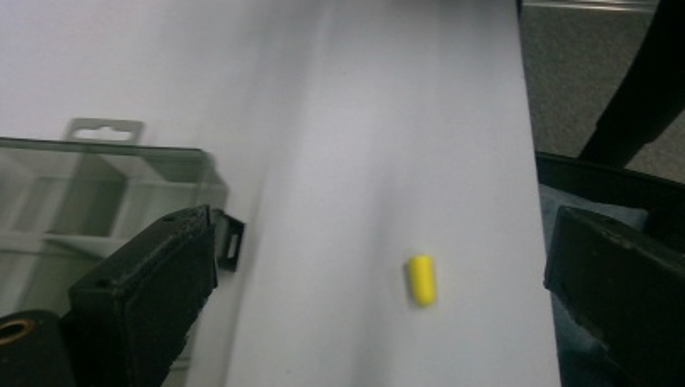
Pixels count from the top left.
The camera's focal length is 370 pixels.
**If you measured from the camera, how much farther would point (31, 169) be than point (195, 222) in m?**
~0.144 m.

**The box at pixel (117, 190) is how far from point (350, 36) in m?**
~0.183 m.

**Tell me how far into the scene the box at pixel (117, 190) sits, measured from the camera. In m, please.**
~0.210 m.

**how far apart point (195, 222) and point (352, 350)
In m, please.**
~0.128 m.

